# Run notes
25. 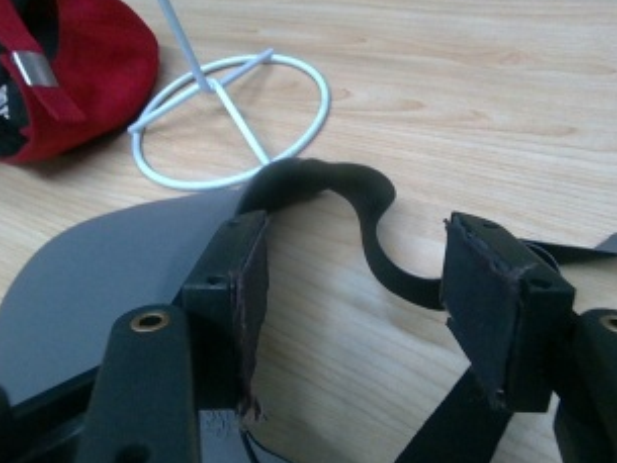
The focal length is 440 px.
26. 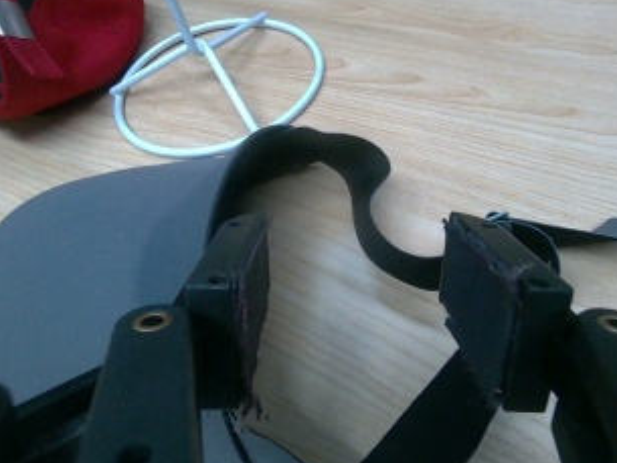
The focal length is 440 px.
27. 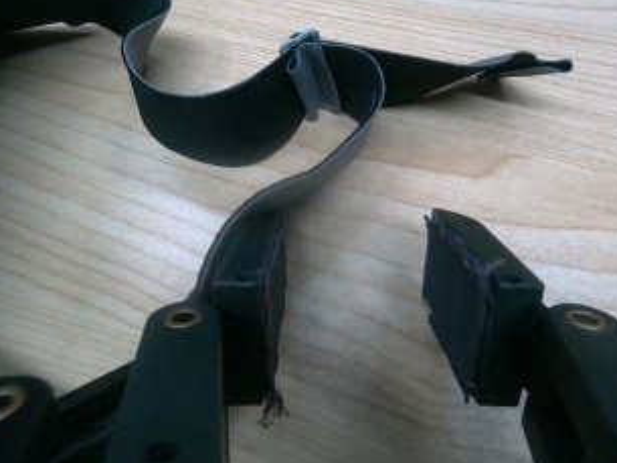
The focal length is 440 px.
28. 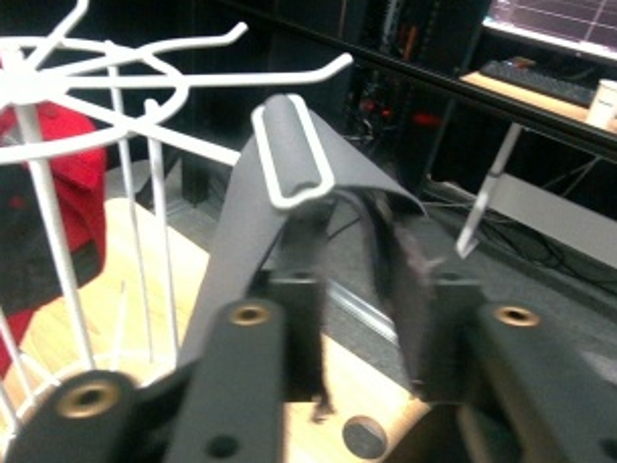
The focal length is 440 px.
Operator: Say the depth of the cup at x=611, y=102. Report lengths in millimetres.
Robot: 1001
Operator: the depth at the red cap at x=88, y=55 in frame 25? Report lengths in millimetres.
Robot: 296
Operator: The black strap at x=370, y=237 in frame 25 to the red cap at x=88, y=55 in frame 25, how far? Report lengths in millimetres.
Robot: 236
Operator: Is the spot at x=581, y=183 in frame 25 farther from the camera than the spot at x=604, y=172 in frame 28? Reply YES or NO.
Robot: NO.
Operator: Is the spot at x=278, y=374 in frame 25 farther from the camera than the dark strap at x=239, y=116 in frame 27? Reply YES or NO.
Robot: YES.
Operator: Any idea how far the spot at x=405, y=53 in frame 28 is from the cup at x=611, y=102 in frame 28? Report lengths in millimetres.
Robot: 1070
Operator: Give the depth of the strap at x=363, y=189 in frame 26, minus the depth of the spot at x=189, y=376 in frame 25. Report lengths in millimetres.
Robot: 140
